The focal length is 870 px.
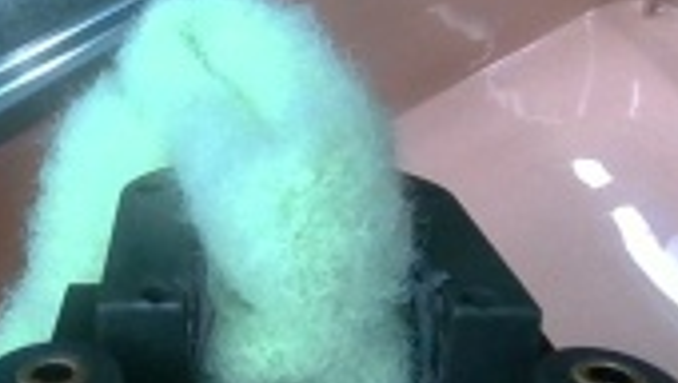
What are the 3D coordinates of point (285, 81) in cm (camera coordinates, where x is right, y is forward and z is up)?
(-0.6, 9.0, 1.1)

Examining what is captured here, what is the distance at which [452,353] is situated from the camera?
80mm

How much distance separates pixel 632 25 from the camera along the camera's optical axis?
28.8cm

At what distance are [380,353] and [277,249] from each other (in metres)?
0.01

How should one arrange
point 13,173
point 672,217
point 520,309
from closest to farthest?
point 520,309 → point 13,173 → point 672,217

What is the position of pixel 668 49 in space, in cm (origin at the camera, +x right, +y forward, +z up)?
(9.7, 28.2, 4.3)

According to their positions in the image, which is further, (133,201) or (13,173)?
(13,173)

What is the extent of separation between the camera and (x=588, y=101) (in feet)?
0.92

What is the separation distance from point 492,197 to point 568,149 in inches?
1.05

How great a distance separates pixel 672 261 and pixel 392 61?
0.10m

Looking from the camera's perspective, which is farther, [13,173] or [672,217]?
[672,217]

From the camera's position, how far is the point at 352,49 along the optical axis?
25.3 cm

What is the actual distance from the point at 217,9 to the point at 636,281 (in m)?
0.19

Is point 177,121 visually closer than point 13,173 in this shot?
Yes

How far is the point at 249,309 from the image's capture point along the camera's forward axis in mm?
83

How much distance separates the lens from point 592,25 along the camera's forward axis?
29.1 centimetres

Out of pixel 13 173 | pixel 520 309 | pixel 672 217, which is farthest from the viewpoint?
pixel 672 217

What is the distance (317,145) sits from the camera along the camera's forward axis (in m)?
0.09

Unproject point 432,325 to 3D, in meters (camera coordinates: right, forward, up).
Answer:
(0.008, 0.083, -0.012)

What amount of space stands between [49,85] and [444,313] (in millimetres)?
162

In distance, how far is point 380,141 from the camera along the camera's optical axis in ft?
0.31

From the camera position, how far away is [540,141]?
0.906ft

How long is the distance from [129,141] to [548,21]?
0.718ft
